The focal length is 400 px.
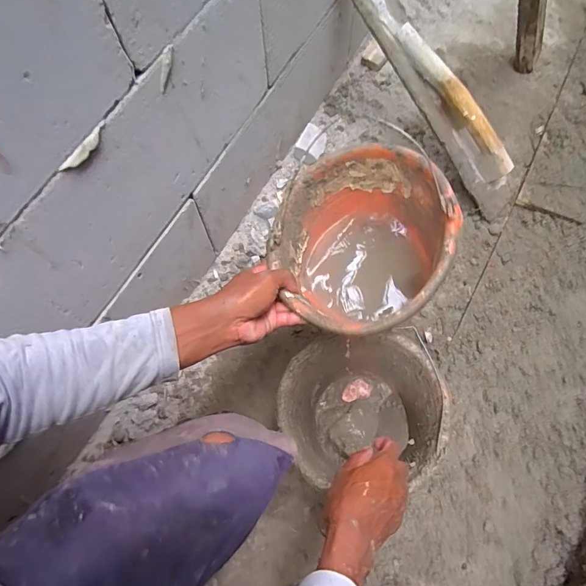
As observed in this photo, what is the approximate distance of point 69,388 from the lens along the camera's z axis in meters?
0.393

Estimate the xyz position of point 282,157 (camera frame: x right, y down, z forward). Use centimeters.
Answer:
(-1.9, -29.4, 93.9)

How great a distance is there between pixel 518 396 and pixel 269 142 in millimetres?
691

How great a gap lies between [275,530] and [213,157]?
64.0 centimetres

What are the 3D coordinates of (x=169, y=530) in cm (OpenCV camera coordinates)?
(-11.1, 21.5, 34.6)

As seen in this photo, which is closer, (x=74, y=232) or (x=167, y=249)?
(x=74, y=232)

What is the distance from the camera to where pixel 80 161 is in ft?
1.508

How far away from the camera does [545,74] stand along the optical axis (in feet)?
3.468

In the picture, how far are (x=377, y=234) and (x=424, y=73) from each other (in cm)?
41.8

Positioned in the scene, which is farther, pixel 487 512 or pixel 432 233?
pixel 487 512

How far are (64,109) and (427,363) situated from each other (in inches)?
21.01

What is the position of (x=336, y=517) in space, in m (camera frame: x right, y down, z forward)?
(0.045, 0.225, 0.373)

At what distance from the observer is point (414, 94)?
0.855 meters

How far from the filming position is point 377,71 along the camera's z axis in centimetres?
107.6

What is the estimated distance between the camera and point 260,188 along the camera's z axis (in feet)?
2.977

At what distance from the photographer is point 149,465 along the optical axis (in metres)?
0.372

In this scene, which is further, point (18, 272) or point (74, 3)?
point (18, 272)

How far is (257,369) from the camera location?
810 millimetres

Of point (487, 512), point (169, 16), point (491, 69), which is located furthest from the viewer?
point (491, 69)

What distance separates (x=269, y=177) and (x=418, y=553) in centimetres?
79.4

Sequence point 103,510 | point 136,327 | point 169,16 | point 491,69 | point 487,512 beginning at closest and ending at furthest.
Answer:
1. point 103,510
2. point 136,327
3. point 169,16
4. point 487,512
5. point 491,69

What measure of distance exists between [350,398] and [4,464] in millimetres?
533

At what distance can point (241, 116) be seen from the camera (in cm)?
70.4
